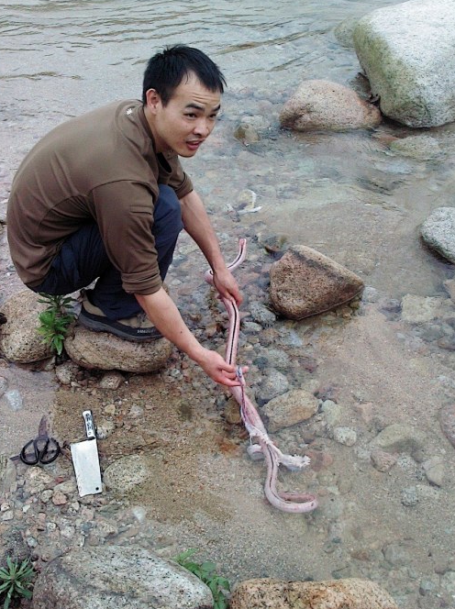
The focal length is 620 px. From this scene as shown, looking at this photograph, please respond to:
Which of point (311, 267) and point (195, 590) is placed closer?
point (195, 590)

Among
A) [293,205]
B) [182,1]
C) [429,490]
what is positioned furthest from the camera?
[182,1]

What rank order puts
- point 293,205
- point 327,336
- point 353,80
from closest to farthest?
1. point 327,336
2. point 293,205
3. point 353,80

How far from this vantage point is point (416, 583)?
250cm

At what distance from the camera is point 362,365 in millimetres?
3360

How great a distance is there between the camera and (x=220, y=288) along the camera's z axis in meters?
3.43

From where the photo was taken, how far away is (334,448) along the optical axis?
9.76 ft

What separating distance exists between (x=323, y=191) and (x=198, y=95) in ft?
7.88

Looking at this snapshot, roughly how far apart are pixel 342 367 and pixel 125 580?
65.0 inches

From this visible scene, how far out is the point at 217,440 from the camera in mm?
2979

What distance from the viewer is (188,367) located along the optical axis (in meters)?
3.32

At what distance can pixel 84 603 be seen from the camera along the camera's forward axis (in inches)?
80.6

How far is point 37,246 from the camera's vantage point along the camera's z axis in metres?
2.77

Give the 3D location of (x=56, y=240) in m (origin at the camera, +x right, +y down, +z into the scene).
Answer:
(-0.77, -0.29, 2.78)

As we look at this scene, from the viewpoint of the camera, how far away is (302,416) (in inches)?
122

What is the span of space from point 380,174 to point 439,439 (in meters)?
2.48

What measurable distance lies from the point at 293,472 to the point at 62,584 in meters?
1.14

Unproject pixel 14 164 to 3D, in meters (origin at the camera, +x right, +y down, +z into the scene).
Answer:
(-1.66, -1.09, 4.75)

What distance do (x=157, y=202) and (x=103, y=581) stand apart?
1494mm

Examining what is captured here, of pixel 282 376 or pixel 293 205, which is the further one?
pixel 293 205

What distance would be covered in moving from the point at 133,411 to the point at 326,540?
3.51 feet

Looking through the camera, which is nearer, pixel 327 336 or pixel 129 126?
pixel 129 126

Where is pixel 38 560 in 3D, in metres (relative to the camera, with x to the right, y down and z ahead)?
(-0.72, 0.98, 2.42)
